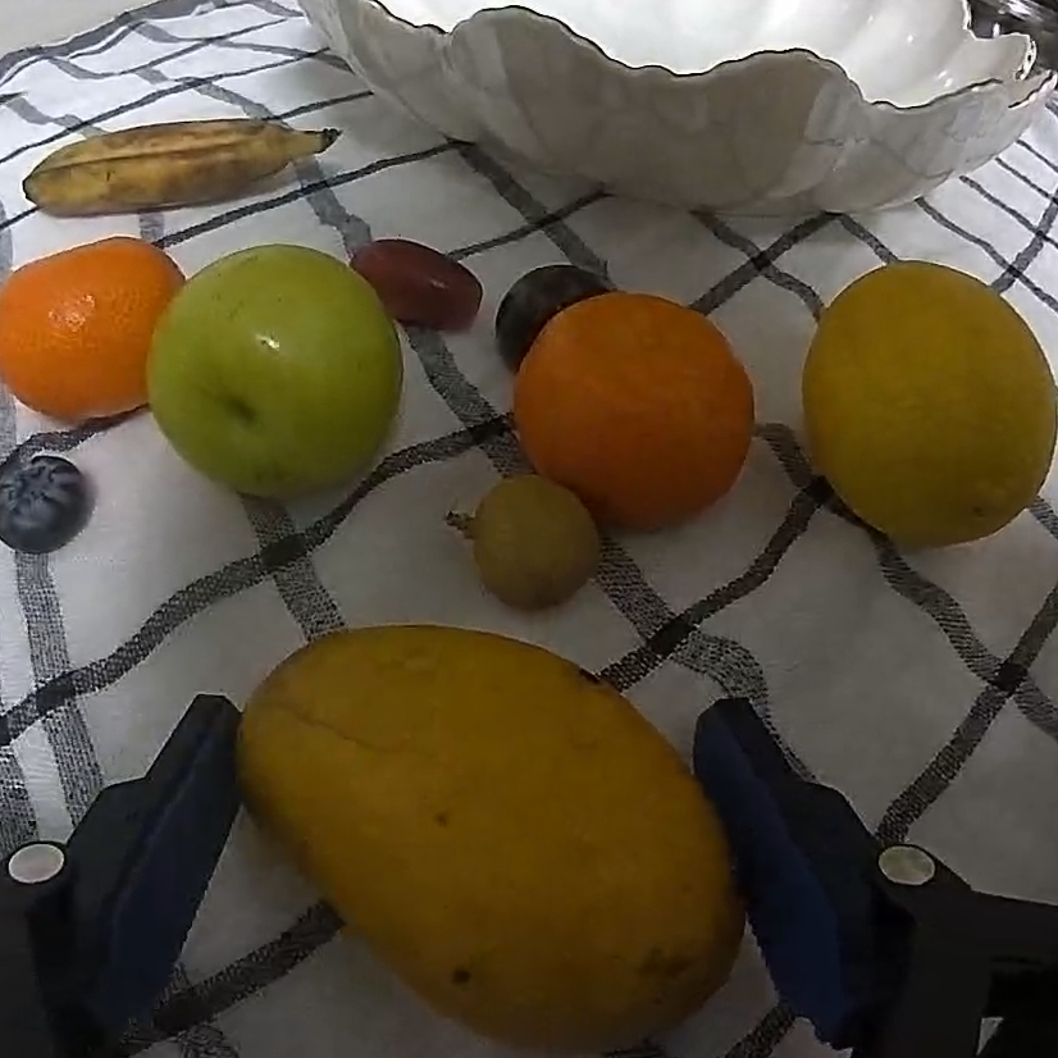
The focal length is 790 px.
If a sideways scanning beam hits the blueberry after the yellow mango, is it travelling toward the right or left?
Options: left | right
left
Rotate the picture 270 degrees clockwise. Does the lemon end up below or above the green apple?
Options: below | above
above
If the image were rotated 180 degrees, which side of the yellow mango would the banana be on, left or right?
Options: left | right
right
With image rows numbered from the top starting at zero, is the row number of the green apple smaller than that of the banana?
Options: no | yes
no
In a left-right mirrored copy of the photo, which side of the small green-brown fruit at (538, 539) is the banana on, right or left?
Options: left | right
right
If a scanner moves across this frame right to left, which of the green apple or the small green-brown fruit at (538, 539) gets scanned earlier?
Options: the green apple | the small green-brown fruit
the small green-brown fruit
